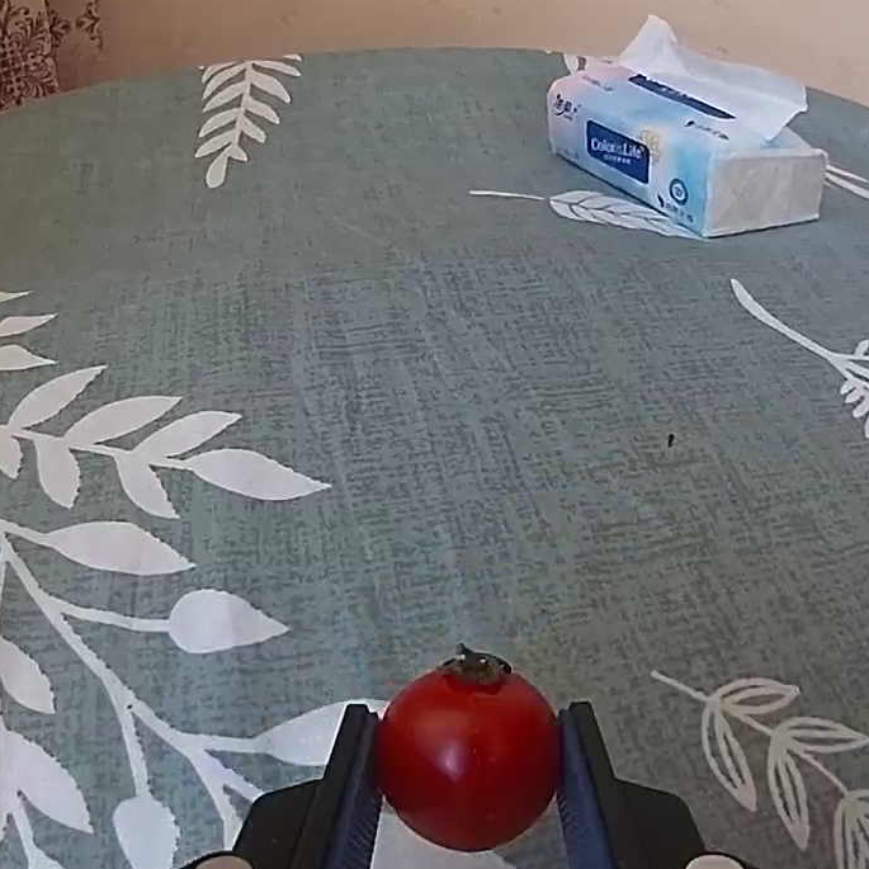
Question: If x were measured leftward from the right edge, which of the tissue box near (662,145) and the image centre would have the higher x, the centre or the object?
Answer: The centre.

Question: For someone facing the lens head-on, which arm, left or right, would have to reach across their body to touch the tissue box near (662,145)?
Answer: Right.

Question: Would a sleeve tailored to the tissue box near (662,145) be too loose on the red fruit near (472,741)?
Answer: Yes.

